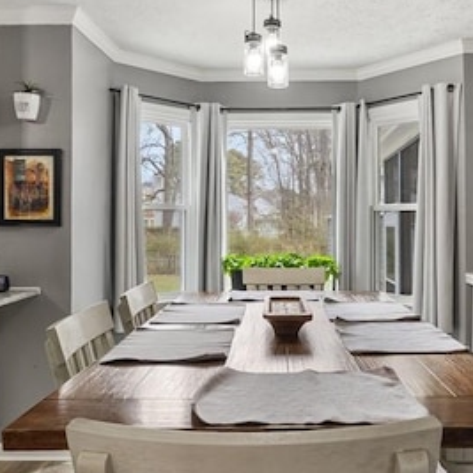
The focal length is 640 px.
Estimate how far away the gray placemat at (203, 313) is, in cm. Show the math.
Endpoints: (155, 313), (243, 313)
True span ≈ 36.3 cm
Span in the image = 243 − 155 = 88 px
Depth = focal length × true span / span in the image = 640 × 36.3 / 88 = 264.0 cm
